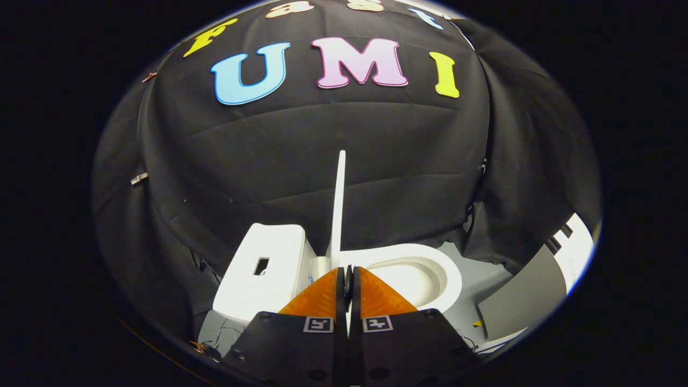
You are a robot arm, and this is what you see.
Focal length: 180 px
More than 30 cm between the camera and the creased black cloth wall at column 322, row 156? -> yes
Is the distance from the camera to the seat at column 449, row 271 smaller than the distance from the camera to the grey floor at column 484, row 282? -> yes
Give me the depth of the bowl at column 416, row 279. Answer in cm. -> around 54.5 cm
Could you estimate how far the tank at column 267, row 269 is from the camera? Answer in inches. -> around 14.2 in
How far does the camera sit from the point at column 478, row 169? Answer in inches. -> around 32.8 in
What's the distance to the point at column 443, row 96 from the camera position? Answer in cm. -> around 57.9 cm
